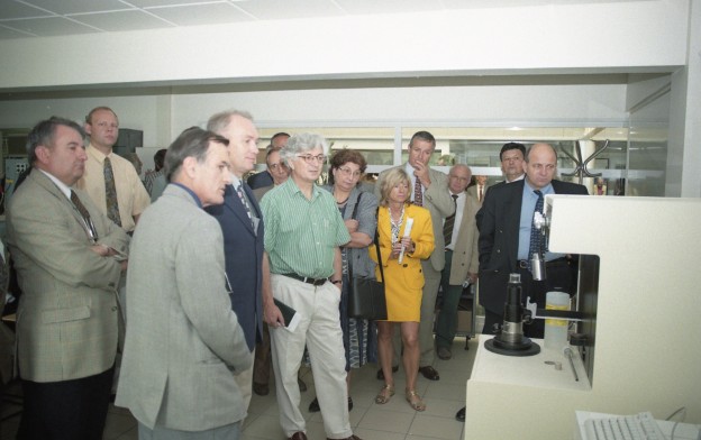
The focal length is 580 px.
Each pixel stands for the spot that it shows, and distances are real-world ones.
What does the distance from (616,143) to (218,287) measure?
4.81 meters

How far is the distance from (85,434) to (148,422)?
88cm

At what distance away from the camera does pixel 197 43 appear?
4848 mm

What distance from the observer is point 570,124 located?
17.7 ft

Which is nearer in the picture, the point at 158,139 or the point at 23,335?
the point at 23,335

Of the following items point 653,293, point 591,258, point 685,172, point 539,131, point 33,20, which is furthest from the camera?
point 539,131

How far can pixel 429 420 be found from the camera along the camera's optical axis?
3.54 m

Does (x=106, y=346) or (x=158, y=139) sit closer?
(x=106, y=346)

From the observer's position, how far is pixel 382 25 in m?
4.41

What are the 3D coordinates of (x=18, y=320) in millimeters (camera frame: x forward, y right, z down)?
(2254, -1282, 388)

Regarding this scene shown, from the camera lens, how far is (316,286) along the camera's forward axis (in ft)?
9.68

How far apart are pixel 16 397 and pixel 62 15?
2.86 meters

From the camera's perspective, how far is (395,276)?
3701 mm

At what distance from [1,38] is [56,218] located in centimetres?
413

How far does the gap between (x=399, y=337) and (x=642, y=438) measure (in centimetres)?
322

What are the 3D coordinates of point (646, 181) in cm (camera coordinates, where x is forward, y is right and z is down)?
(446, 226, -30)

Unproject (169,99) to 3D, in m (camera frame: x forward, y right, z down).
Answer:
(6.57, -2.04, -1.36)

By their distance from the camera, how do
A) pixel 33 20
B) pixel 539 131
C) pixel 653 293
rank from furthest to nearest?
pixel 539 131
pixel 33 20
pixel 653 293

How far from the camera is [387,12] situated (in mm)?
4363

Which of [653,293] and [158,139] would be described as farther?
[158,139]

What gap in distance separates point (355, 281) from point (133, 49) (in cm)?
311

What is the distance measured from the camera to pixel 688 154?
3.59 meters

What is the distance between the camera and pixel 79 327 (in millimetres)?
2266
